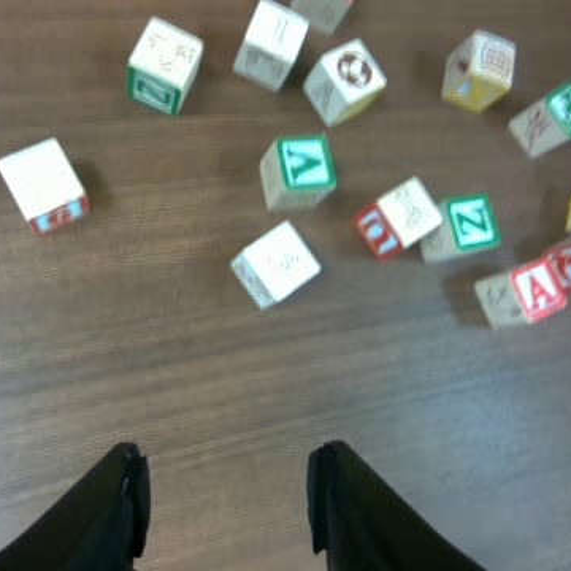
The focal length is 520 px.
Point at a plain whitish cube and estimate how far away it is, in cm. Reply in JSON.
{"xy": [275, 37], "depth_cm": 27.8}
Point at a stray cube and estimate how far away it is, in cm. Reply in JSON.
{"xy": [165, 56], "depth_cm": 26.1}
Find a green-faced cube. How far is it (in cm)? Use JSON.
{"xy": [295, 165], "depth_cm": 26.6}
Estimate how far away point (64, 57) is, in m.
0.281
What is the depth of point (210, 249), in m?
0.279
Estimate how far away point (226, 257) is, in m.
0.281
